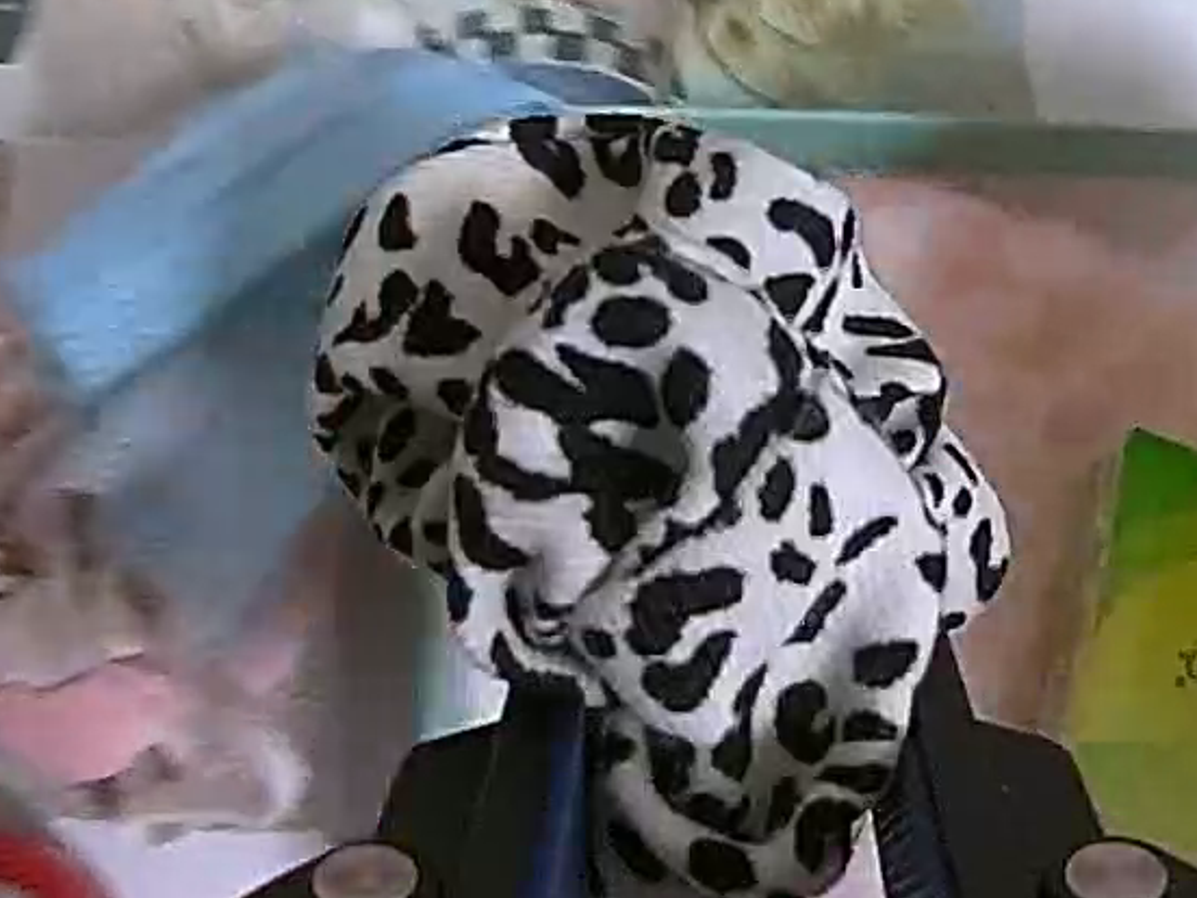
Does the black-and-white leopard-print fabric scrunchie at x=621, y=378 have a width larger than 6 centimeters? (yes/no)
no

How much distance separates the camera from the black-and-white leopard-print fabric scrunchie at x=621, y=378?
About 9 centimeters from the camera.

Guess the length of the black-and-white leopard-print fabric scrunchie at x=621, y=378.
It's 7 centimeters long.

